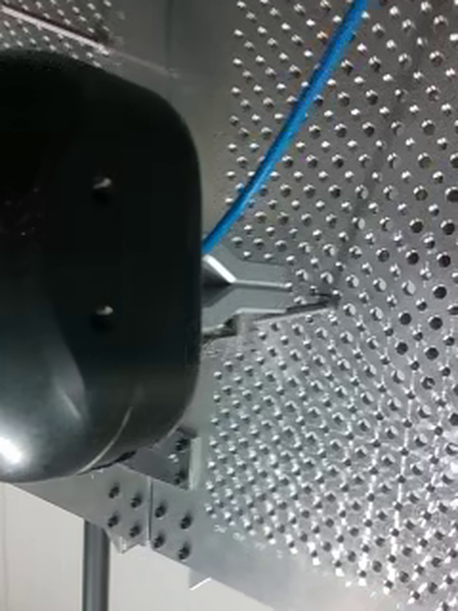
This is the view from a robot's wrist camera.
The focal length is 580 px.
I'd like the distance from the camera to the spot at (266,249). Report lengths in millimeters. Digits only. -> 440
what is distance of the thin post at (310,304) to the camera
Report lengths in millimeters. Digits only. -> 398
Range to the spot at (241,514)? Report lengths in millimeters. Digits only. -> 477
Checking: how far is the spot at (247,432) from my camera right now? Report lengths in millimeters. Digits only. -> 466
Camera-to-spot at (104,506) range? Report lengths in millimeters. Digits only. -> 573
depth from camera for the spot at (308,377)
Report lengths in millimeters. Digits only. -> 429
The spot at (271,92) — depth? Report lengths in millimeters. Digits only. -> 428
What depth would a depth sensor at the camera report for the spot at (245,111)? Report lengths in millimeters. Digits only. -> 443
